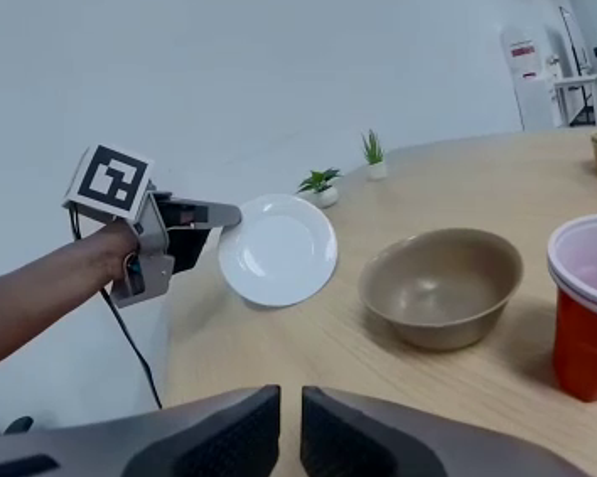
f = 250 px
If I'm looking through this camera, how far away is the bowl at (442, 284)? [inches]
The depth is 8.3 inches.
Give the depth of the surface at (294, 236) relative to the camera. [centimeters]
Roughly 33.7 centimeters from the viewpoint.
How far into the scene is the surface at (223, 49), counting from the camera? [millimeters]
780 millimeters, roughly.
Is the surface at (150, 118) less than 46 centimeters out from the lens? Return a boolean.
False
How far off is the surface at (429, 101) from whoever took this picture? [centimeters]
Around 120.5 centimeters.
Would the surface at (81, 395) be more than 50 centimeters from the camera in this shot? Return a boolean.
True
